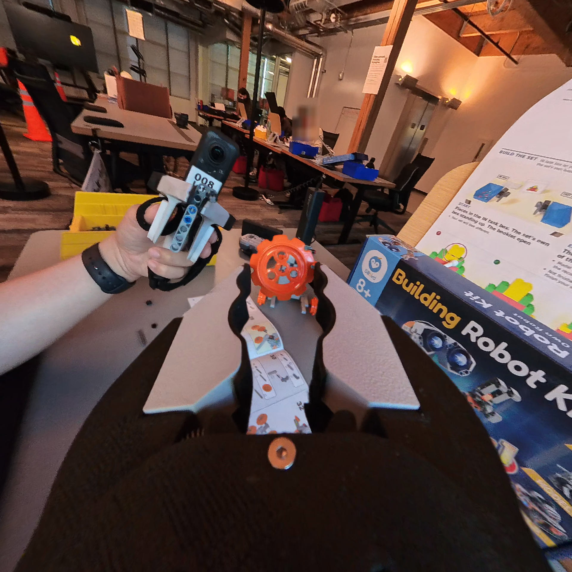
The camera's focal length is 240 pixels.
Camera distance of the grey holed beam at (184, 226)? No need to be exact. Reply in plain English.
18 cm, roughly.
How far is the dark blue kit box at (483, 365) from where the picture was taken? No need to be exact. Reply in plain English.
Around 23 cm.
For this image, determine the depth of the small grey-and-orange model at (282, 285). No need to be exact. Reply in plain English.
Roughly 15 cm from the viewpoint.
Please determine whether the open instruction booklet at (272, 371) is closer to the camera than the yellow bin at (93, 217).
Yes.
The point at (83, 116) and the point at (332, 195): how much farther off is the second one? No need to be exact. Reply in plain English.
Depth difference is 200 cm.
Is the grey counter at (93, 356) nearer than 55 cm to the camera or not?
Yes.
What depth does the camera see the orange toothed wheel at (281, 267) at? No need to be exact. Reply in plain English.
The camera is 15 cm from the orange toothed wheel at (281, 267).
